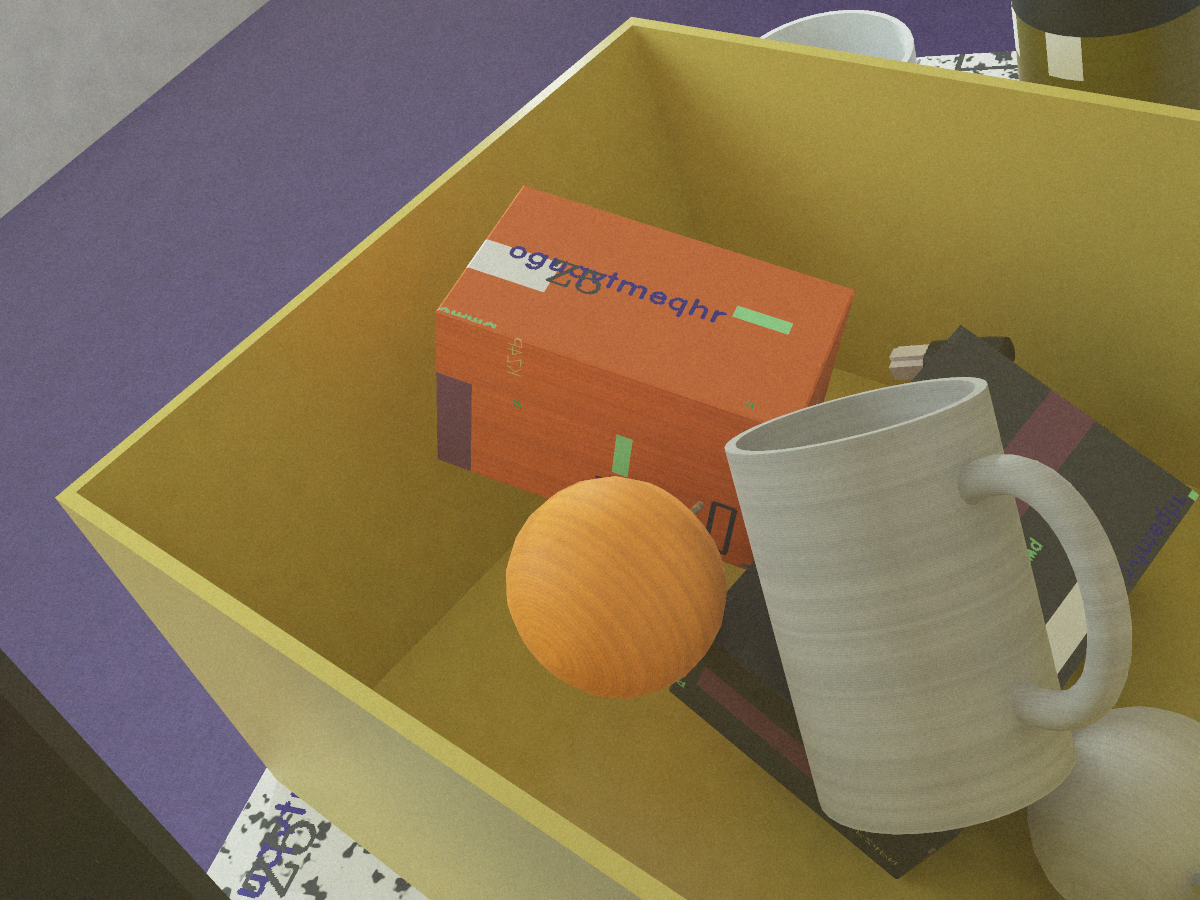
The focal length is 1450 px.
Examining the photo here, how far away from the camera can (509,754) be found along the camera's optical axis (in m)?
0.560

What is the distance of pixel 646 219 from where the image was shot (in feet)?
2.090

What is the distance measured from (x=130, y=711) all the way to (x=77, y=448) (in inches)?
23.51

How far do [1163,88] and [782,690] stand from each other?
0.910ft

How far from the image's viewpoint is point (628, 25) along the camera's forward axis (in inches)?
23.39

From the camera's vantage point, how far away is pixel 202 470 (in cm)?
50.8

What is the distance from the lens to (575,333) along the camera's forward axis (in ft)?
1.512

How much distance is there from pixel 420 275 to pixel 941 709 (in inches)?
10.95

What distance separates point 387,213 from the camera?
249.4cm

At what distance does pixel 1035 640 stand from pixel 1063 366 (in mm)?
214

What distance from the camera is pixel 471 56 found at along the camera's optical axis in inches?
111.18

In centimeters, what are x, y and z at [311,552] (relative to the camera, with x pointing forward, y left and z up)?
(55.6, 11.1, -3.9)

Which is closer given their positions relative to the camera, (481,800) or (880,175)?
(481,800)

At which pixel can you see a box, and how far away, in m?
(624, 356), 0.456 m

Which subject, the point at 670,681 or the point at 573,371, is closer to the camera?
the point at 670,681

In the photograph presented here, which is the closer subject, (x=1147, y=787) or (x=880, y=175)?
(x=1147, y=787)

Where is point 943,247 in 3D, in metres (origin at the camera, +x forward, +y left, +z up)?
(0.559, -0.133, 0.078)

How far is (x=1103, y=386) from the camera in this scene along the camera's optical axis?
55.2cm
